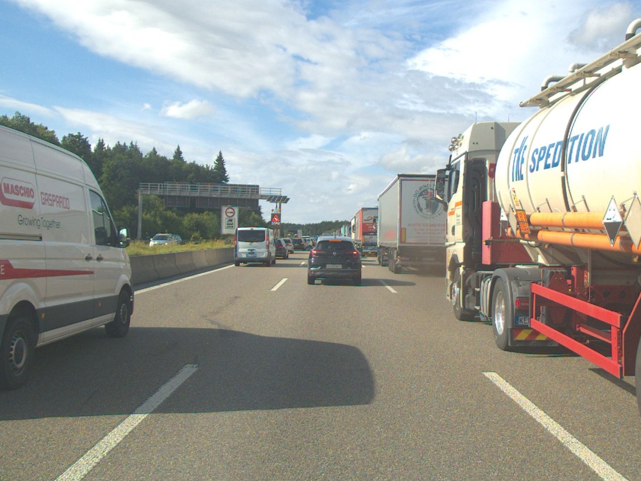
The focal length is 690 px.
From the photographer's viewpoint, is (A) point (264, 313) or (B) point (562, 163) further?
(A) point (264, 313)

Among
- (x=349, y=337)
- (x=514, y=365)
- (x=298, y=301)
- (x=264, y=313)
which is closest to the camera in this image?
(x=514, y=365)

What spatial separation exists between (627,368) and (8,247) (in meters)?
5.71

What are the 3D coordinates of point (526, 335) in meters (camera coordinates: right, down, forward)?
(2.73, 1.20, 8.99)

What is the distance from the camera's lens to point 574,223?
6.87m

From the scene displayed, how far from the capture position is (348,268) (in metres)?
22.0

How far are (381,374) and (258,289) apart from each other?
12590 millimetres

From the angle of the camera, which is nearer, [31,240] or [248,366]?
[31,240]

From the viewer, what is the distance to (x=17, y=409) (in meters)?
6.19

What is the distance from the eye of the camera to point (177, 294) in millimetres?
18597

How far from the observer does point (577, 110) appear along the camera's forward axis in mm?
7803

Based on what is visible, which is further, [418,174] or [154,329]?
[418,174]

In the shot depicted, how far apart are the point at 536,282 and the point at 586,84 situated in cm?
250

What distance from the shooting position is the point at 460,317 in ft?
42.3

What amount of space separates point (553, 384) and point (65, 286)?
5555 mm

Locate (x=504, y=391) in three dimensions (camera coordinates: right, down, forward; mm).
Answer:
(1865, 1454, 6891)

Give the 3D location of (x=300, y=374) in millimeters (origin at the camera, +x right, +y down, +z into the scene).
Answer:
(-225, 1434, 7708)

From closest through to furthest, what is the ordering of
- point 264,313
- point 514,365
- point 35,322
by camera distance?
point 35,322
point 514,365
point 264,313

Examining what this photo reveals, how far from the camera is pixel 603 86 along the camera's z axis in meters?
7.33

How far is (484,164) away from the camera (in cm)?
1241

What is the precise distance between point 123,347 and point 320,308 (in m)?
6.06

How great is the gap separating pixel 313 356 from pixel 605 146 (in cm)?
432

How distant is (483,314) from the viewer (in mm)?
11401
